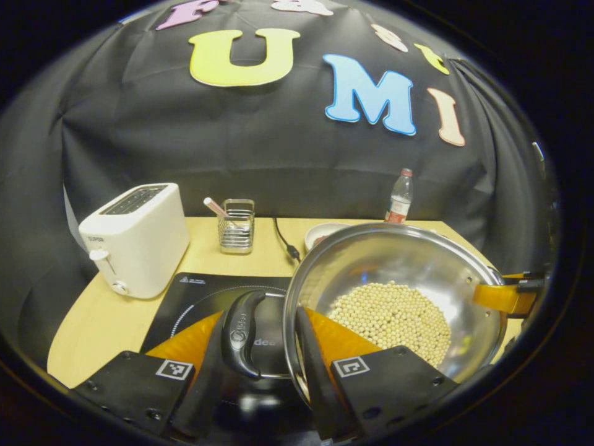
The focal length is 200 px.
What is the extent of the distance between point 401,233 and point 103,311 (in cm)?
54.1

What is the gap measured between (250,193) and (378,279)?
0.47m

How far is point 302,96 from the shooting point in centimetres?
47.0

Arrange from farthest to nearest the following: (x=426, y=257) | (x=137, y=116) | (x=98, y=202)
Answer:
(x=98, y=202) > (x=137, y=116) > (x=426, y=257)

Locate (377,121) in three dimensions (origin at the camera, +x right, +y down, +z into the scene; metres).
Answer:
(0.289, -0.383, 0.546)

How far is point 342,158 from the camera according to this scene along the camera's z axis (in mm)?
598

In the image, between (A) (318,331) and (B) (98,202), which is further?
(B) (98,202)

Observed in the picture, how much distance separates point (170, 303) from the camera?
0.22m

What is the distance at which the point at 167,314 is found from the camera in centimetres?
20.5

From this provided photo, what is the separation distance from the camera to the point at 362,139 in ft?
1.88

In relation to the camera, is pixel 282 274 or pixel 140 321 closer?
pixel 140 321

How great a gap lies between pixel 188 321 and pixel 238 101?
0.58 m

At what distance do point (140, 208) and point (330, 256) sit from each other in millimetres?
306

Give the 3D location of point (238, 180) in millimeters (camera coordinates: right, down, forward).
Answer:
(-172, -146, 561)

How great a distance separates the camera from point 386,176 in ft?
2.12

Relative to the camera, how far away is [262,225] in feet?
1.93

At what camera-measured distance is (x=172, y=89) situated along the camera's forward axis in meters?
0.34
